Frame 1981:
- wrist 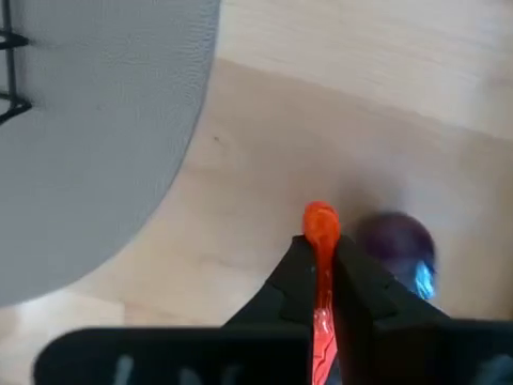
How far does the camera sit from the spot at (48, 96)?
157 millimetres

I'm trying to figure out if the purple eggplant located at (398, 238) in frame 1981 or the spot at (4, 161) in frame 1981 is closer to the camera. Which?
The purple eggplant located at (398, 238) in frame 1981

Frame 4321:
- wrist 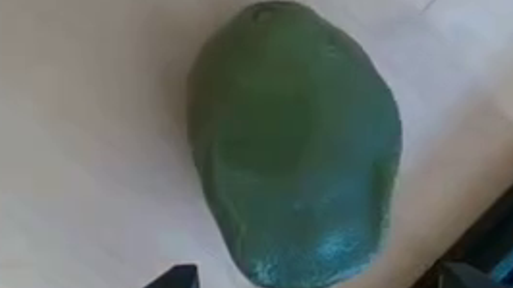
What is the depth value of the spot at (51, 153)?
164 millimetres

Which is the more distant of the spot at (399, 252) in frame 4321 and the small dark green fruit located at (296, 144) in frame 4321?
The spot at (399, 252) in frame 4321

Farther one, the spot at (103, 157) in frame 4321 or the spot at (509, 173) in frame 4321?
The spot at (509, 173) in frame 4321

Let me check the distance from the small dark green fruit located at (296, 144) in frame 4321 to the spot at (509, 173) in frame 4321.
110 millimetres

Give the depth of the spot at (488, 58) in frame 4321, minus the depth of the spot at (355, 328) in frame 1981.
125 millimetres

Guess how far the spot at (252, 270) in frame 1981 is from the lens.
183 millimetres

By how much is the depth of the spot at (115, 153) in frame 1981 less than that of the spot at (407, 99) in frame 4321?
28 millimetres

